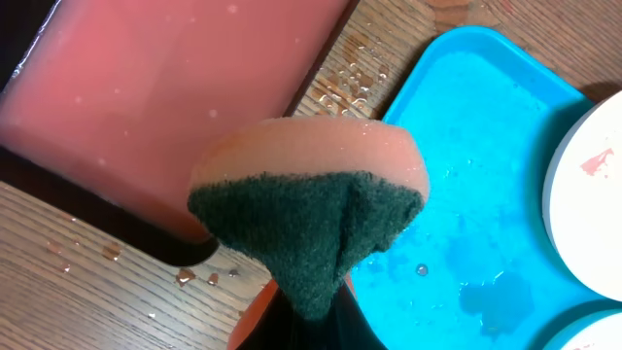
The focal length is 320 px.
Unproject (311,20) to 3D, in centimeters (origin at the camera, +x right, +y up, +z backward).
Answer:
(0.0, 11.8, -23.9)

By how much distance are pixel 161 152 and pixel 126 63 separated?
0.067 metres

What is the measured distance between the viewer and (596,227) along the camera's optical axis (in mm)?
271

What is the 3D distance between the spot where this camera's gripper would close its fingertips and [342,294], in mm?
21

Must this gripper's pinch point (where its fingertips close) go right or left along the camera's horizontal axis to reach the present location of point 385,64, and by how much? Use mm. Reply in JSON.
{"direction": "right", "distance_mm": 60}

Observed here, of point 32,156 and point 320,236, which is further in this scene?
point 32,156

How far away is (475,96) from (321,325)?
0.825 ft

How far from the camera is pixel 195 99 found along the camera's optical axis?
9.13 inches

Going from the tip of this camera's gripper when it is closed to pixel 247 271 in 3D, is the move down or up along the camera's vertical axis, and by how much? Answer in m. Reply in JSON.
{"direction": "down", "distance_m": 0.042}

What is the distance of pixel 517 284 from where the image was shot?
10.75 inches

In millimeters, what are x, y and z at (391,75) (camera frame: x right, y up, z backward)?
(64, 81, -253)

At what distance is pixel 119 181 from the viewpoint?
0.227 m

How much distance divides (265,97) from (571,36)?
267 millimetres

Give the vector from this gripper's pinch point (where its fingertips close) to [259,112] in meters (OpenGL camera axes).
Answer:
(-0.039, 0.082, -0.143)

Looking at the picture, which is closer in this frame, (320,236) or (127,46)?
(320,236)

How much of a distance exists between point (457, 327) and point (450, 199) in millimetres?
111

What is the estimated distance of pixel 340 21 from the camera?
23.8cm

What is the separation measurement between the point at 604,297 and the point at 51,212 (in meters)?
0.467

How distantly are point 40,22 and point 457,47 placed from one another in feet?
0.995

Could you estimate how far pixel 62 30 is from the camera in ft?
0.717

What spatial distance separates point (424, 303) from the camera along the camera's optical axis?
10.44 inches

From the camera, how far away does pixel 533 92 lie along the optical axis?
0.262 metres

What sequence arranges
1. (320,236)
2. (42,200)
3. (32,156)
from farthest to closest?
(32,156) → (42,200) → (320,236)

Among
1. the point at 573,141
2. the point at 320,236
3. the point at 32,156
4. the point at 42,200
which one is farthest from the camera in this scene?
the point at 573,141

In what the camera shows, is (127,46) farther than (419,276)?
No

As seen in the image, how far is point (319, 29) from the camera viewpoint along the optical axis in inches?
9.44

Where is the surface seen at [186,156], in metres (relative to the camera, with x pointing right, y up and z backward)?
(-0.093, 0.015, -0.233)
